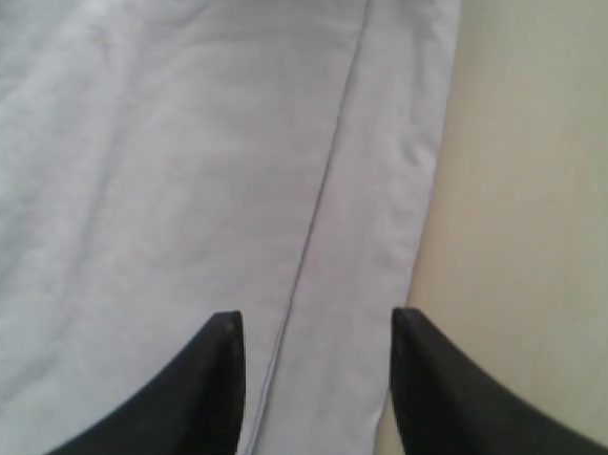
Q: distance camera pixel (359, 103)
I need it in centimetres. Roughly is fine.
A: Seen from the camera, pixel (359, 103) lies at a depth of 22 centimetres.
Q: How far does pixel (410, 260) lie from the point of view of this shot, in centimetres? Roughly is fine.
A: Measured from the camera, pixel (410, 260) is 22 centimetres away.
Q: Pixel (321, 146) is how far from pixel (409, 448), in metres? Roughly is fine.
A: The estimated distance from pixel (321, 146) to pixel (409, 448) is 0.15 metres.
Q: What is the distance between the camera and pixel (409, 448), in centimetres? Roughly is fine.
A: Pixel (409, 448) sits 10 centimetres from the camera.
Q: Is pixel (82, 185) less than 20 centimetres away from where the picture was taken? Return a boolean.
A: False
